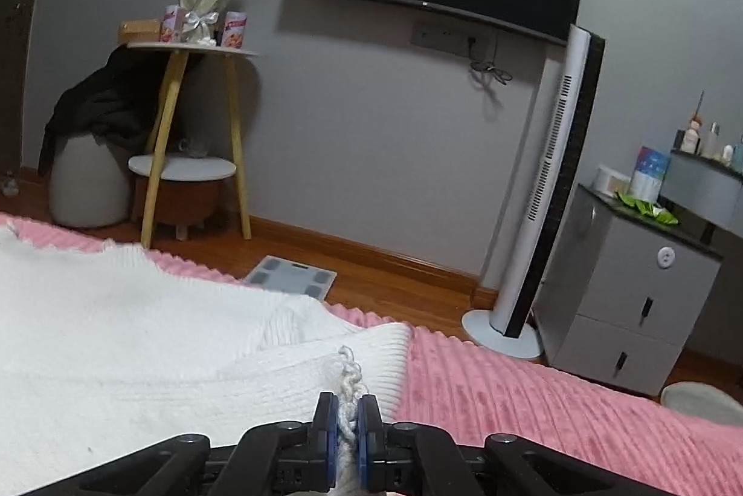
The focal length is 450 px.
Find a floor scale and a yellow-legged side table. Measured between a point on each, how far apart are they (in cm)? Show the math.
Floor scale: pixel (291, 277), depth: about 149.8 cm
Yellow-legged side table: pixel (178, 168), depth: about 140.4 cm
Difference in the image plane: about 53.3 cm
Depth difference = 149.8 - 140.4 = 9.4 cm
Straight-line distance = sqrt(difference in the image plane^2 + depth difference^2) = sqrt(53.3^2 + 9.4^2) = 54.1 cm
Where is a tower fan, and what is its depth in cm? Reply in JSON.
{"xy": [545, 192], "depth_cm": 116.3}
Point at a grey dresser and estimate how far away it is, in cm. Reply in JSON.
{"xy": [641, 302], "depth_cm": 101.5}
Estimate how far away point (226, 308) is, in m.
0.26
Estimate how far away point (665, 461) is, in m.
0.20
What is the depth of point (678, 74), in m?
1.04
